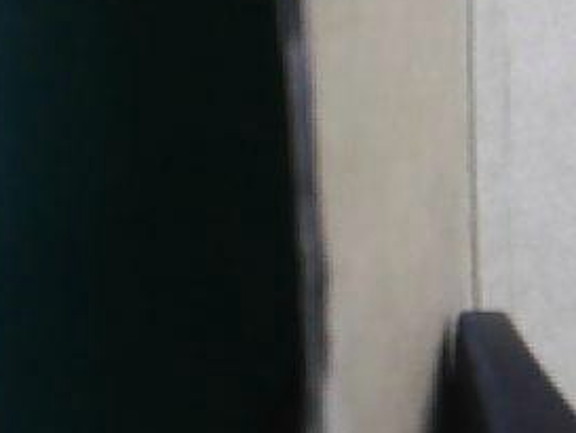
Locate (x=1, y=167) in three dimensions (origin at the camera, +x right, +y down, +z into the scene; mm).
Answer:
(-34, -6, 131)

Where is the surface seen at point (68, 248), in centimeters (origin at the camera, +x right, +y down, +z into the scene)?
(-2.7, 0.4, 13.7)

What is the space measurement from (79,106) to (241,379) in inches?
1.74

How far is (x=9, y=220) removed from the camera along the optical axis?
0.133 m

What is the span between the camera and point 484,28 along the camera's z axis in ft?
0.499

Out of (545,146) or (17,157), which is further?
(545,146)

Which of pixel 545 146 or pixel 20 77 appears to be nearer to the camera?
pixel 20 77

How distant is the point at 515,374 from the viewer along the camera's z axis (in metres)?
0.100

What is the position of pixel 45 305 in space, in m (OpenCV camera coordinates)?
(-0.030, 0.011, 0.137)

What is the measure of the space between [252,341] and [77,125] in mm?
39

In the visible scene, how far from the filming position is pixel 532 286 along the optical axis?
0.541ft

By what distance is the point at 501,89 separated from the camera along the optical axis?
0.510ft

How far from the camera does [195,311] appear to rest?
0.145 m

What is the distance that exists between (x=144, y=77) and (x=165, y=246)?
0.074ft

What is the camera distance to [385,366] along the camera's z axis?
90mm

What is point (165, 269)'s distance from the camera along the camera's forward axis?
14.2cm

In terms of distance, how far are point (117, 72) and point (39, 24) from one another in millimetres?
11

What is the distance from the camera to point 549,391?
97 millimetres

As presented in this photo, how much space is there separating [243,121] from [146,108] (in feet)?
0.043
